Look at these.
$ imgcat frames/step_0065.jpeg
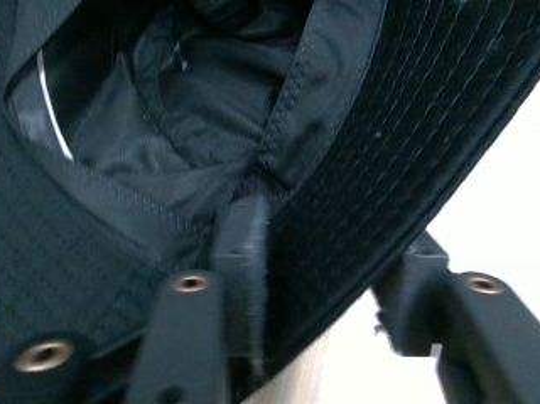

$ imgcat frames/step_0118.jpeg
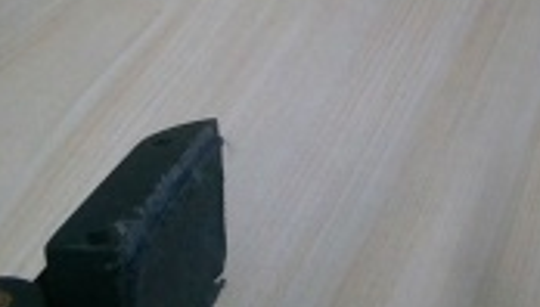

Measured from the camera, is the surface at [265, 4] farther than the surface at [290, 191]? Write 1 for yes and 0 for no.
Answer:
1
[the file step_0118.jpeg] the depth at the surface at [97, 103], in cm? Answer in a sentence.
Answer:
The image puts the surface at [97, 103] at a depth of 20.4 centimetres.
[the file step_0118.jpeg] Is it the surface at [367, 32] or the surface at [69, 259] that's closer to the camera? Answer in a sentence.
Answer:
In the comparison between the surface at [367, 32] and the surface at [69, 259], the closer to the camera is the surface at [69, 259].
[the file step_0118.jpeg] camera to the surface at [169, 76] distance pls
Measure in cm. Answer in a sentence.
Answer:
The surface at [169, 76] sits 20.8 centimetres from the camera.
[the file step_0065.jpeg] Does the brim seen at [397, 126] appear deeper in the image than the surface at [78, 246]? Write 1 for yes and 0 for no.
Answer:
0
